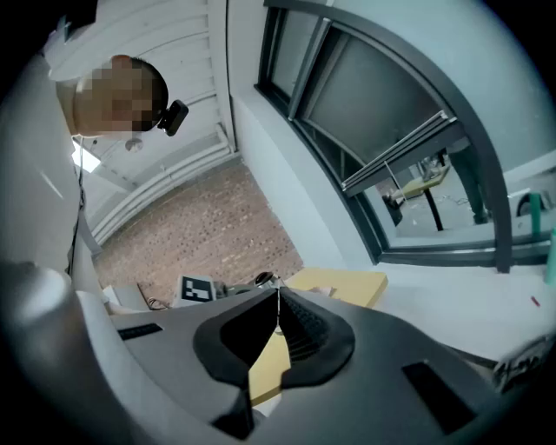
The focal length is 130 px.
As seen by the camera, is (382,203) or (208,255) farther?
(208,255)

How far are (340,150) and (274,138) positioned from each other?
1.954ft

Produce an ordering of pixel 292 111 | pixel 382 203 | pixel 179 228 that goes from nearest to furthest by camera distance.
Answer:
pixel 292 111
pixel 382 203
pixel 179 228

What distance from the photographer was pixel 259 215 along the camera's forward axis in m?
2.053

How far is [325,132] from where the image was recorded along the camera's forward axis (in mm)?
1010

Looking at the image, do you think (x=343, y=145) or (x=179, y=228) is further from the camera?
(x=179, y=228)

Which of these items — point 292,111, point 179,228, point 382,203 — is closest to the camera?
point 292,111

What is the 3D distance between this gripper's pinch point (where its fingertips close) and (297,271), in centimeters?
206.1

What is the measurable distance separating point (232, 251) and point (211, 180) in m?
1.233

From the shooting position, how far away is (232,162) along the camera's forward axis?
2.122 m

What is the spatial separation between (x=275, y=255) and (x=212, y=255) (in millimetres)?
968

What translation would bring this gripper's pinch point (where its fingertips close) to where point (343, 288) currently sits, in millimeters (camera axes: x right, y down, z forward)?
(282, 224, 391)

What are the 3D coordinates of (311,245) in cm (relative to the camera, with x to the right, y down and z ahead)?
(35.9, 23.7, 143.1)

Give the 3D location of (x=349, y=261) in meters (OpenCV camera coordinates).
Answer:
(0.563, 0.295, 0.961)

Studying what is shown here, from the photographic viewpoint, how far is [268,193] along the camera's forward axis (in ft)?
6.118

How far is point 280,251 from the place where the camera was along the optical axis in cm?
202.2

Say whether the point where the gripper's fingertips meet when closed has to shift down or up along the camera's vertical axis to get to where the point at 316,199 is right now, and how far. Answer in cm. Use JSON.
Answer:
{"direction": "up", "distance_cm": 24.5}

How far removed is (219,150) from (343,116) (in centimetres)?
175.6

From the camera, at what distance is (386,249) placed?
977mm

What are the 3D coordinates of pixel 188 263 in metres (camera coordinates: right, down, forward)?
(-1.385, 0.607, 1.750)

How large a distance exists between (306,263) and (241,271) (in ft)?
3.234

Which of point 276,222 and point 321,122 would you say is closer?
point 321,122

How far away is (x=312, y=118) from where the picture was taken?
1020 mm

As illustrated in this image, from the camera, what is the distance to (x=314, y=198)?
3.237ft

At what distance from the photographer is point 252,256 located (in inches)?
76.24

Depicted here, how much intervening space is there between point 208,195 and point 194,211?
336mm

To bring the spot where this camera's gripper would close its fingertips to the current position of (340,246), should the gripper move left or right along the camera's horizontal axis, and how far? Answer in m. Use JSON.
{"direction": "right", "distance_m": 0.489}
